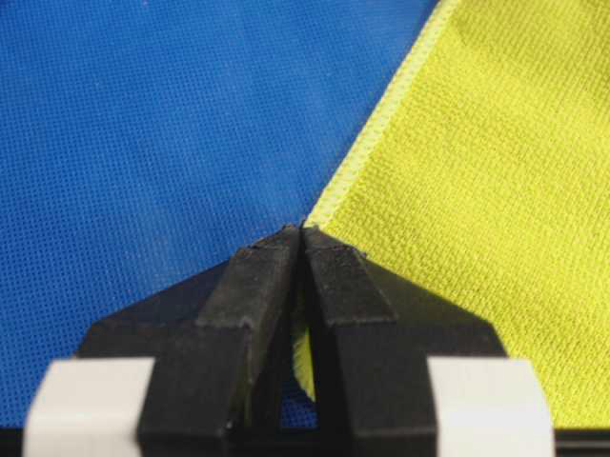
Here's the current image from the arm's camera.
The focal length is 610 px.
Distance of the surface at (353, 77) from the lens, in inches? 6 inches
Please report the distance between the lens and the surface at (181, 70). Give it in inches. 6 inches
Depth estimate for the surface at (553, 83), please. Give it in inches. 7 inches
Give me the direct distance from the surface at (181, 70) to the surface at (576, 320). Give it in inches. 5 inches
